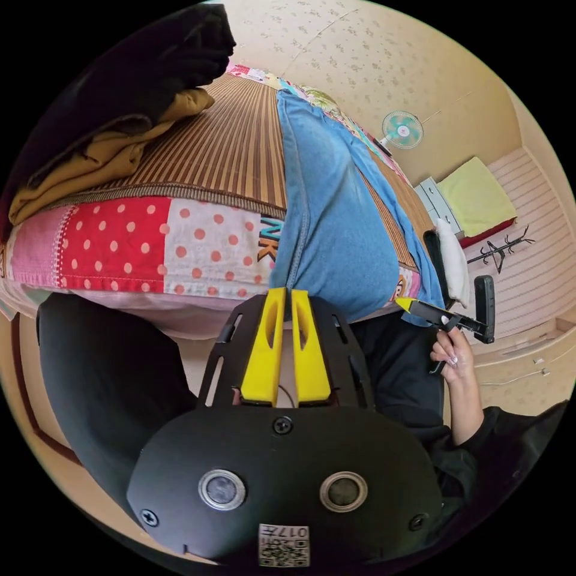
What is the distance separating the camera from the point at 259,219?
0.271m

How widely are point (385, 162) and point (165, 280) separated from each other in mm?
1944

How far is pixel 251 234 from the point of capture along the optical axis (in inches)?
10.46

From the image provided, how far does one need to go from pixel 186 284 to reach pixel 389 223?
2.439ft

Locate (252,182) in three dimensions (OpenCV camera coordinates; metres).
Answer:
(-0.074, -0.212, 0.275)

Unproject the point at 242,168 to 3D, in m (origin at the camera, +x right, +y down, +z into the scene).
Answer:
(-0.097, -0.251, 0.275)

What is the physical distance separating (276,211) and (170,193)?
0.183 meters

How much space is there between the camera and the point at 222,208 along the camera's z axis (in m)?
0.237

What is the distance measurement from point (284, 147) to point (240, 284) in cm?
40.9

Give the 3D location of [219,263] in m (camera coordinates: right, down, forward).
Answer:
(-0.111, -0.048, 0.246)

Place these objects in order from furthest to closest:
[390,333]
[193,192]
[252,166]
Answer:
[390,333] > [252,166] > [193,192]

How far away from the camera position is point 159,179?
0.596ft

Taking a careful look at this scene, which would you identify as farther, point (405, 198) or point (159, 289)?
point (405, 198)

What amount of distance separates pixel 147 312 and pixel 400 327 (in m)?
0.837

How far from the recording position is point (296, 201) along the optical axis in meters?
0.300

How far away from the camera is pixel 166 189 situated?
0.608 ft

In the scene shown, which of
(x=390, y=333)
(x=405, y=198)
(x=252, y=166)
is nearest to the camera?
(x=252, y=166)

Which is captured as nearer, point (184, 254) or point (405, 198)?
point (184, 254)

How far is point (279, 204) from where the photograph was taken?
291 mm

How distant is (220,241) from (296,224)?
0.133m

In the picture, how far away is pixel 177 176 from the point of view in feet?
0.658

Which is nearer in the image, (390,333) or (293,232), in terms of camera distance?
(293,232)

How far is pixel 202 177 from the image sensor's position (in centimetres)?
22.4
